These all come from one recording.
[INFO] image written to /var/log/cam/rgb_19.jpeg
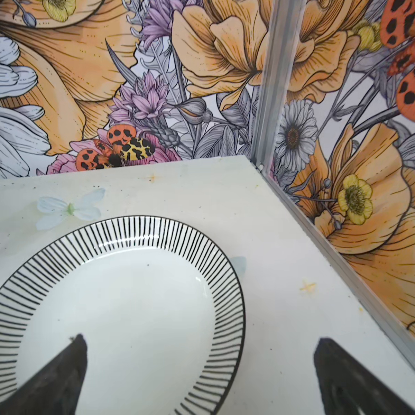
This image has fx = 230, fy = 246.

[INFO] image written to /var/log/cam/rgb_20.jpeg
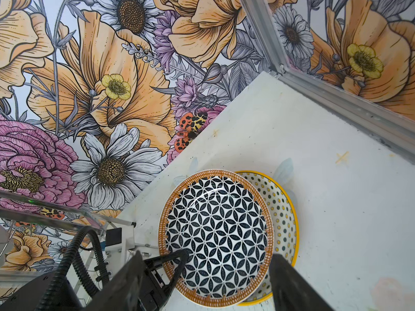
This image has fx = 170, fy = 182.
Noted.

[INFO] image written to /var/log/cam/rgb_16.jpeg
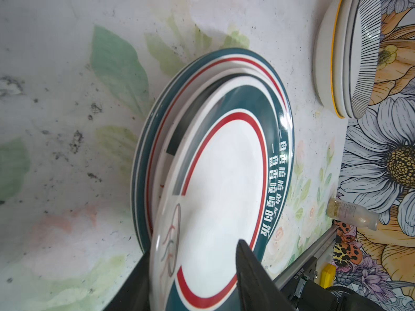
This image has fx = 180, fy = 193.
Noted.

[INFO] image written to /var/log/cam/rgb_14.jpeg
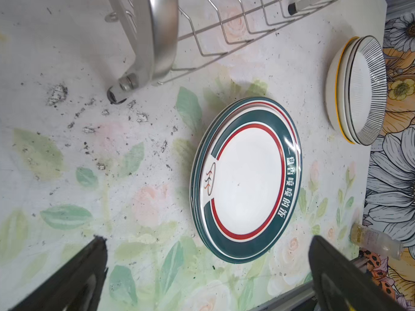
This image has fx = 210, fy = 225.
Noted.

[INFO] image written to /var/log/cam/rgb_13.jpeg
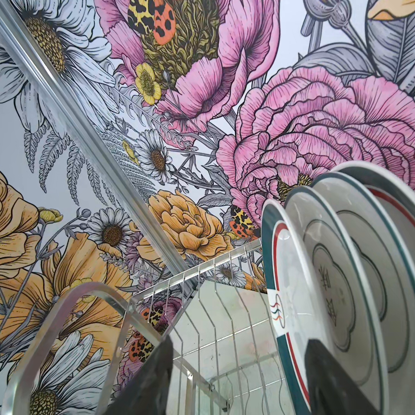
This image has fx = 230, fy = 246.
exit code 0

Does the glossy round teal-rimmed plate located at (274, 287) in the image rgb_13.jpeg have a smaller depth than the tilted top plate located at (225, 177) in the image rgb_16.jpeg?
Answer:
No.
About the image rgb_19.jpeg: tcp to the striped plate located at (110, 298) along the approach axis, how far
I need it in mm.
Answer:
108
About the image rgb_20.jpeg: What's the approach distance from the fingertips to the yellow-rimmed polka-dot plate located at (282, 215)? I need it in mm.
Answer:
153
